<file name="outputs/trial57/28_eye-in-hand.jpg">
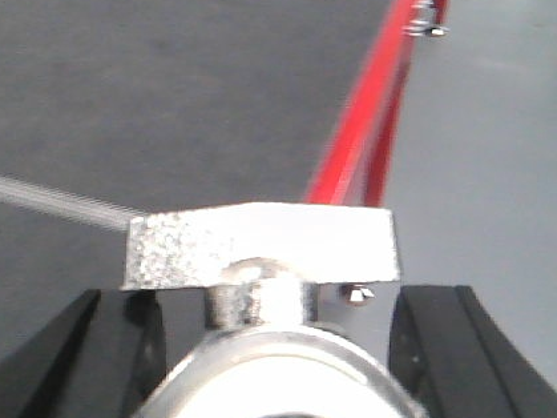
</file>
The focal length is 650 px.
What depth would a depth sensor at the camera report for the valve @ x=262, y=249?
11.2 cm
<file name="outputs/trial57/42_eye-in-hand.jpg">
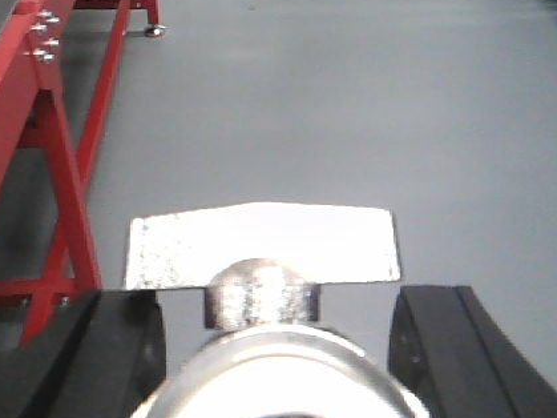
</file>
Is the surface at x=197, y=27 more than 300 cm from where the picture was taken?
no
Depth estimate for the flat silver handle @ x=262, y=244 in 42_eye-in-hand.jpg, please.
12.9 cm
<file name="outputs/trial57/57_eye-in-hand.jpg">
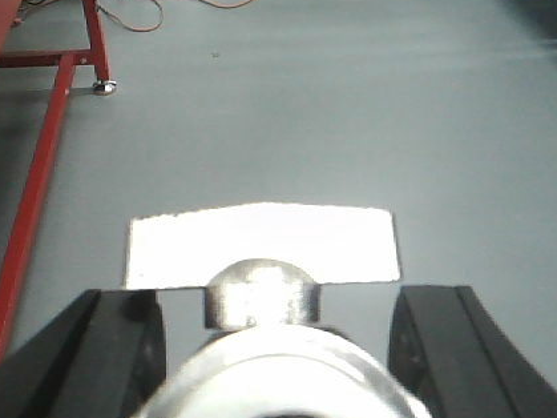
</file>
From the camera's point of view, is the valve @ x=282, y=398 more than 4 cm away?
yes
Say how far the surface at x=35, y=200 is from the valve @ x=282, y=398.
154.2 cm
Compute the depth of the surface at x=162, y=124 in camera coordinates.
197.7 cm
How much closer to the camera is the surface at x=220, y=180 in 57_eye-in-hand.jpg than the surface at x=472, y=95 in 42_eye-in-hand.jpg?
32.3 cm
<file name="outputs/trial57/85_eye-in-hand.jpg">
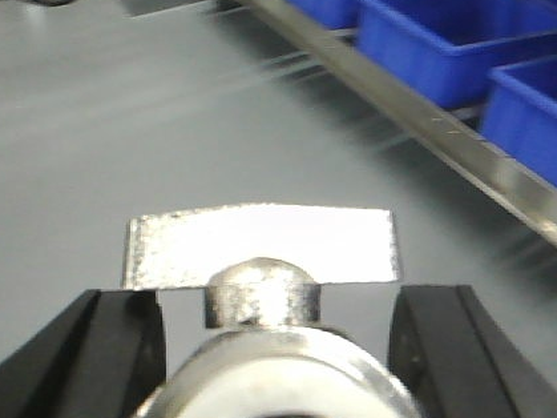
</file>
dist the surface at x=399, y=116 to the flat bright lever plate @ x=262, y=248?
146.2 cm
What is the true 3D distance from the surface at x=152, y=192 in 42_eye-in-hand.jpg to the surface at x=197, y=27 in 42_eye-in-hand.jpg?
89.4 cm
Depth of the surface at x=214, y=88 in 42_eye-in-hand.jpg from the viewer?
211.0 cm
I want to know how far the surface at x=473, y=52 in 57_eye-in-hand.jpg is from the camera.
233.8 cm
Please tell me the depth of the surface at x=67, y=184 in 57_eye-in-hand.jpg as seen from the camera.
177.8 cm
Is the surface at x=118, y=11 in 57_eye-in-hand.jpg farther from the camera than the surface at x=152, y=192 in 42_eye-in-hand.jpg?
yes
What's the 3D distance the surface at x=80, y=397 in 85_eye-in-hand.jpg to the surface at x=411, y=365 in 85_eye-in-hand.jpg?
5.3 cm
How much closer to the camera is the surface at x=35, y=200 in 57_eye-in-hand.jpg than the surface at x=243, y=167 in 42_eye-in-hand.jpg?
31.6 cm
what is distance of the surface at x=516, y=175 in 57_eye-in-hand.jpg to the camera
187.7 cm
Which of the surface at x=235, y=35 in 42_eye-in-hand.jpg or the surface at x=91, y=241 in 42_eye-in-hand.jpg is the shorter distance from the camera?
the surface at x=91, y=241 in 42_eye-in-hand.jpg
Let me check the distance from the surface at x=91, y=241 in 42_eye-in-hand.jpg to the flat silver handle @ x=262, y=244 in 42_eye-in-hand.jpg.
118.2 cm
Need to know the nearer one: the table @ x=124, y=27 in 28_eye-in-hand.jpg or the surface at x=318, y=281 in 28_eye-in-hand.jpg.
the surface at x=318, y=281 in 28_eye-in-hand.jpg
